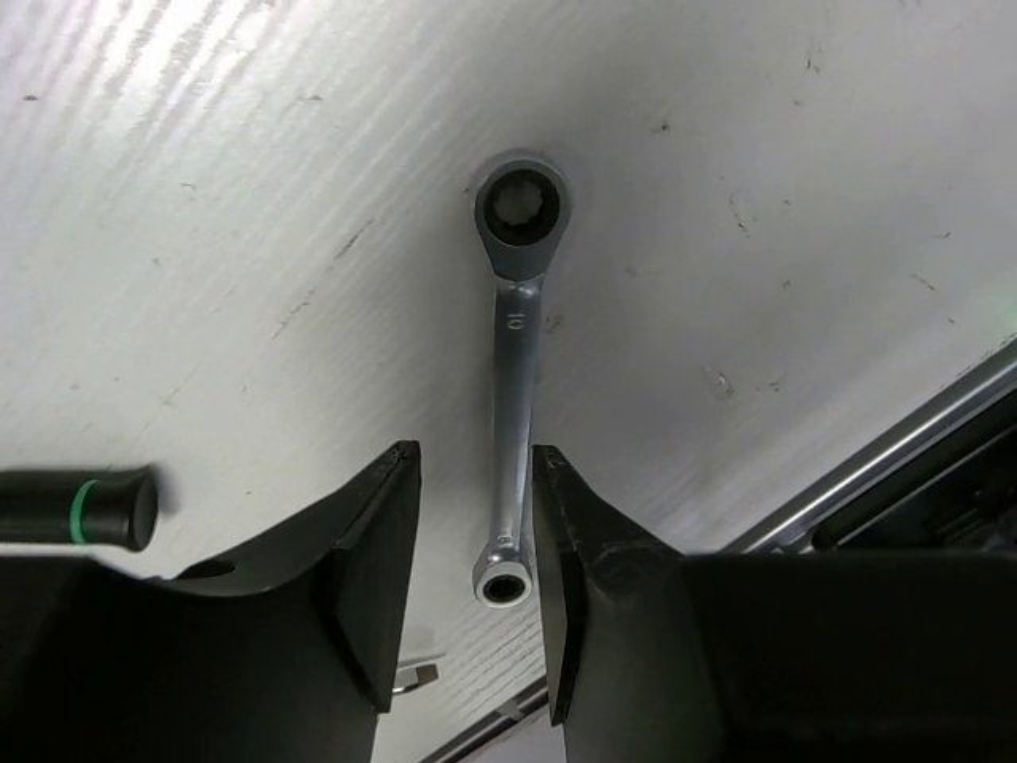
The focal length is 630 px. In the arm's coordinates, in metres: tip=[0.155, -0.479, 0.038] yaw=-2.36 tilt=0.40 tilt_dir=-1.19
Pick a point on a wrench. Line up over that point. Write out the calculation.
Wrench: pixel (520, 207)
Going straight down, the gripper lands at: (465, 416)
Gap right in the picture ≈ 0.013 m
Gap up in the picture ≈ 0.055 m
Picture right, in the arm's axes = (cos(yaw), sin(yaw)) = (cos(-2.36), sin(-2.36)) = (-0.710, -0.704)
Picture up, in the arm's axes = (-sin(yaw), cos(yaw)) = (0.704, -0.710)
Move = gap right · picture right + gap up · picture up = 0.013 · (-0.710, -0.704) + 0.055 · (0.704, -0.710) = (0.029, -0.048) m
Goal = tip + move = (0.155, -0.479) + (0.029, -0.048) = (0.184, -0.527) m
Length of the move = √(0.029² + (-0.048)²) = 0.056 m
Lined up before the move (within 0.02 m)? 0.056 ≥ 0.02, so no
